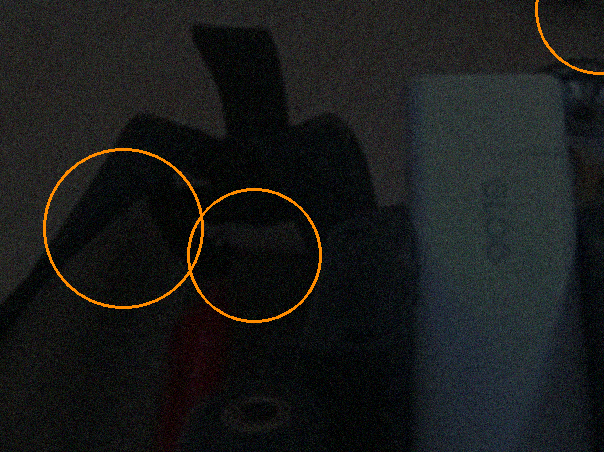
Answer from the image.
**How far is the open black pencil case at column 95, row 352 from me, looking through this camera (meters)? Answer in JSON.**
{"answer_m": 0.260}

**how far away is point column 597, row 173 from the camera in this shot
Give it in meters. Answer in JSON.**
{"answer_m": 0.254}

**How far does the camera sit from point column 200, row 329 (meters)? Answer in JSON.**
{"answer_m": 0.246}

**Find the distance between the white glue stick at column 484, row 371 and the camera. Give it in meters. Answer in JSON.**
{"answer_m": 0.091}

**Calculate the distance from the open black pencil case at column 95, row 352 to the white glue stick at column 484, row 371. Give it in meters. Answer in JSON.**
{"answer_m": 0.188}

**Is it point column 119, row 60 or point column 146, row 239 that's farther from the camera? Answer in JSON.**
{"answer": "point column 119, row 60"}

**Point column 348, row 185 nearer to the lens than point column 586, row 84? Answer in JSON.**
{"answer": true}

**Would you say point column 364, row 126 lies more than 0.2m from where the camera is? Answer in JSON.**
{"answer": true}

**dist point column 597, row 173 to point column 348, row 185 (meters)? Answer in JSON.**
{"answer_m": 0.097}

